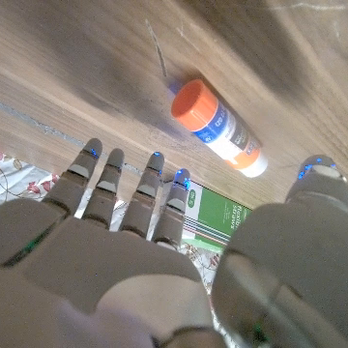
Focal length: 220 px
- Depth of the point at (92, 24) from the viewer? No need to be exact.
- 124 mm.
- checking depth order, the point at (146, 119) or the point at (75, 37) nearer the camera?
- The point at (75, 37).
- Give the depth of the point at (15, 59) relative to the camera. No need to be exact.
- 160 mm.
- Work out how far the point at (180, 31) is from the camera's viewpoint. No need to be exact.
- 119 mm.
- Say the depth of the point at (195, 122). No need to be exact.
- 140 mm.
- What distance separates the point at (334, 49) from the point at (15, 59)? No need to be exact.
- 209 mm.
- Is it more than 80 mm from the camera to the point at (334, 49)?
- Yes.
